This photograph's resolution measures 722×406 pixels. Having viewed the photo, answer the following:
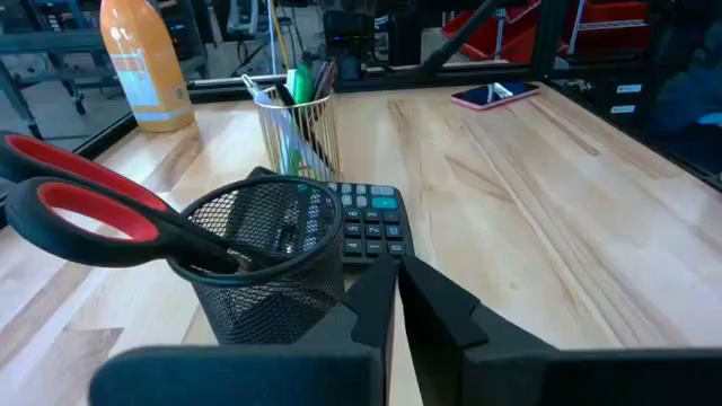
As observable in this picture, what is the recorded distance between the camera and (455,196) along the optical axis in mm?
381

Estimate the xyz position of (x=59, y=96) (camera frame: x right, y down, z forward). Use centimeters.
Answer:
(-266.2, -96.2, 315.1)

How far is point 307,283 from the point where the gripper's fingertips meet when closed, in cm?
7.7

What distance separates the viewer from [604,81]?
706mm

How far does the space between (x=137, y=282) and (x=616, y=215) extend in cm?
43.0

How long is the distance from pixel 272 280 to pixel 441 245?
19.0 cm

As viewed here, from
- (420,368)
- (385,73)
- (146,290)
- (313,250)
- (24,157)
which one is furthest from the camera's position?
(385,73)

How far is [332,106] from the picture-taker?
39.6 centimetres

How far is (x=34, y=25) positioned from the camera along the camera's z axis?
2.472 meters

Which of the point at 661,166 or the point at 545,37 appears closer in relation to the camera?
the point at 661,166

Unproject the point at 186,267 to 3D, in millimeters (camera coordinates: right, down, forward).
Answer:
(-79, 27, 162)

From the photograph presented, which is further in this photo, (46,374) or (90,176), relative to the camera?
(46,374)

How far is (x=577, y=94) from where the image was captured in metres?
0.671

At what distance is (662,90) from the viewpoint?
705mm

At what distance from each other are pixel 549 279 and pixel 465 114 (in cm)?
35.7

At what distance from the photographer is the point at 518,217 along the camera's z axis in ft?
1.131

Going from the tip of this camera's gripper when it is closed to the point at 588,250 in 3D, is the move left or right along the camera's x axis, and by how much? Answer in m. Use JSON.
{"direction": "right", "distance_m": 0.176}

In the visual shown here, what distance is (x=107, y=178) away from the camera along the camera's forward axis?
147 mm

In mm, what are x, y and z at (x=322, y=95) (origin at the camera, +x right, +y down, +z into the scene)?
(-44, -115, 378)

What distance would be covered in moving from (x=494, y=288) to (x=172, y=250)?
0.726 ft

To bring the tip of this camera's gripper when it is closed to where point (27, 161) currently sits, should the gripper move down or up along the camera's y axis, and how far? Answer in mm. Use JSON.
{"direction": "up", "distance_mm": 34}

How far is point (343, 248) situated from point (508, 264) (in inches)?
5.25

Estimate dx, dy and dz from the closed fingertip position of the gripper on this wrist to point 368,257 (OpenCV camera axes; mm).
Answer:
(-7, 21, 177)

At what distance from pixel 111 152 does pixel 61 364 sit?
1.209ft

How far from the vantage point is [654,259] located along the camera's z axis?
11.32 inches

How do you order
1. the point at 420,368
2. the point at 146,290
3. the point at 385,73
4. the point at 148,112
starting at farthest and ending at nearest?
the point at 385,73 > the point at 148,112 > the point at 146,290 > the point at 420,368

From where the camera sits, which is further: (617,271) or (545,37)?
(545,37)
